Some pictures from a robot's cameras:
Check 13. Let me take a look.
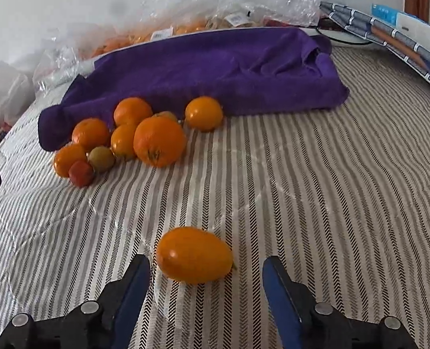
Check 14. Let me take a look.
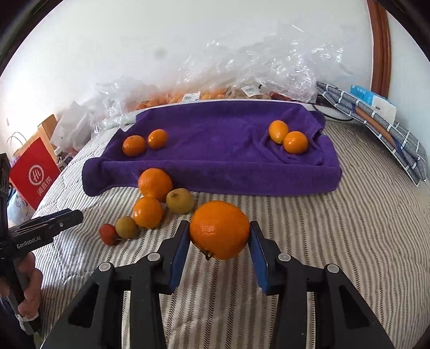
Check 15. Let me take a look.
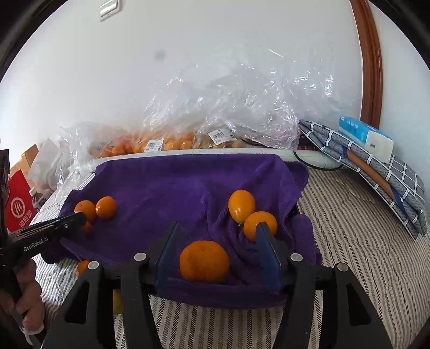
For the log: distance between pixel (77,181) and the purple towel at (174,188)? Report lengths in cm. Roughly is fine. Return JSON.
{"answer_cm": 28}
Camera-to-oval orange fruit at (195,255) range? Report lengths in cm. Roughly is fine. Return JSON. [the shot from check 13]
{"answer_cm": 12}
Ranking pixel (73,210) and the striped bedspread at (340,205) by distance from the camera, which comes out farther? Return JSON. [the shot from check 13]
{"answer": "pixel (73,210)"}
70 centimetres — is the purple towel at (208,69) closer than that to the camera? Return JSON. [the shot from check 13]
{"answer": true}
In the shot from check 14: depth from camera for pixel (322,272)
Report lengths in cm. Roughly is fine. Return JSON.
{"answer_cm": 6}
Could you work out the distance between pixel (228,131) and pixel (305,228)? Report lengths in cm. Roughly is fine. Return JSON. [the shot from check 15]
{"answer_cm": 27}
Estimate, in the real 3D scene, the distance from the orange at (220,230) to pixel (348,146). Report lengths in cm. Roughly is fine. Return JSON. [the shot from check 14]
{"answer_cm": 28}
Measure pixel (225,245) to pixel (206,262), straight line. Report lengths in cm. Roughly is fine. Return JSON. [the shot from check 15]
{"answer_cm": 5}
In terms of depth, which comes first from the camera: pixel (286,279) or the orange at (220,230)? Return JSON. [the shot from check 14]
{"answer": "pixel (286,279)"}
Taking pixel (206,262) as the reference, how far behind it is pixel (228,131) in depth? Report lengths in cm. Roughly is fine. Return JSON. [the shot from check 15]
{"answer_cm": 23}
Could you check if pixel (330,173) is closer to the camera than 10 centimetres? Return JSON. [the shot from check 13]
{"answer": false}
